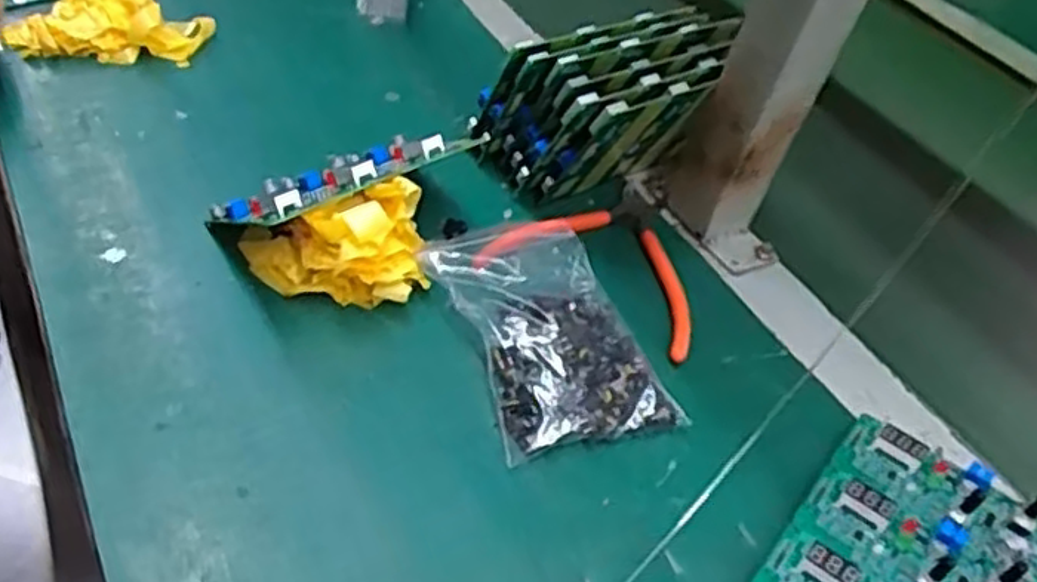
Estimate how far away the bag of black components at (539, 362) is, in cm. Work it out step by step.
Opposite edges: (496, 233), (588, 442)
True span ≈ 12.9 cm
Span in pixels = √((588 − 496)² + (442 − 233)²) = 228 px
Focal length ≈ 880 px
Distance from the camera = focal length × true span ÷ span in pixels = 880 × 12.9 ÷ 228 = 49.8 cm
